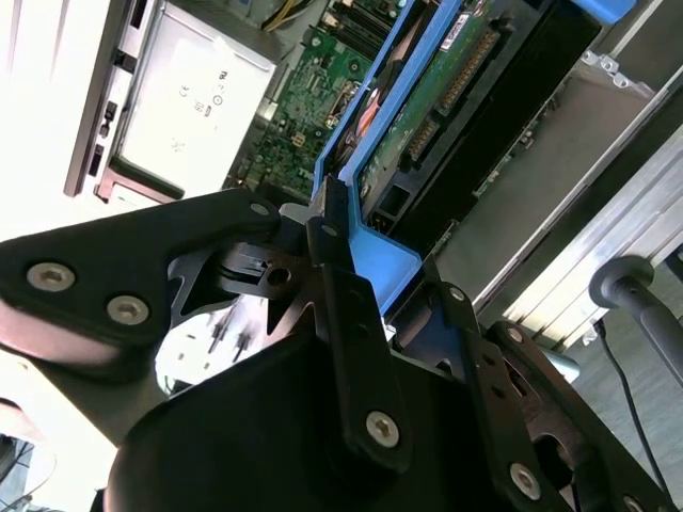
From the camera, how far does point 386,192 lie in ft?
0.44

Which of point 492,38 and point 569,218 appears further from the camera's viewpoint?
point 569,218

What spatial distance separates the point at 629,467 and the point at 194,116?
0.986 ft

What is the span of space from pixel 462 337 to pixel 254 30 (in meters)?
0.35

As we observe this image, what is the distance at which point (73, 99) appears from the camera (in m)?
0.28

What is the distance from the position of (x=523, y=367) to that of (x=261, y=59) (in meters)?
0.25

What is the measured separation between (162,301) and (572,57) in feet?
0.38

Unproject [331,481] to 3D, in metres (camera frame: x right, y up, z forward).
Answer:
(-0.001, -0.033, 0.060)

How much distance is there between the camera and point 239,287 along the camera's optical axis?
105 mm

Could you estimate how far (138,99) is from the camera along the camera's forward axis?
28.9 cm

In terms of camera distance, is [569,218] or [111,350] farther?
[569,218]

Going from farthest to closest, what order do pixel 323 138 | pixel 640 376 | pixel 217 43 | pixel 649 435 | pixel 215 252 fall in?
pixel 649 435 → pixel 640 376 → pixel 323 138 → pixel 217 43 → pixel 215 252

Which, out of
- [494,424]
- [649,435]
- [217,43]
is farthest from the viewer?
[649,435]

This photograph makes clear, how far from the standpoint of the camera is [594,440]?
9.0cm

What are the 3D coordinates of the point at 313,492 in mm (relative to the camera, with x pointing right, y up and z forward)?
(-4, -33, 58)

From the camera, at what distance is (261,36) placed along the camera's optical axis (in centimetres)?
34.7

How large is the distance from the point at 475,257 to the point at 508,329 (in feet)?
1.02

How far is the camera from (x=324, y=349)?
0.252 feet

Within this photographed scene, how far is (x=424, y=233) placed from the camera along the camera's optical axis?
0.453 ft

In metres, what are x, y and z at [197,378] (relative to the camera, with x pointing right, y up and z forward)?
(-0.220, -0.193, 0.649)

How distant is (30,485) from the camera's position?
6.380 ft

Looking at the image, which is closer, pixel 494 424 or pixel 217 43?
pixel 494 424

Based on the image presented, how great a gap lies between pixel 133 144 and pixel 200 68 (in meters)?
0.08
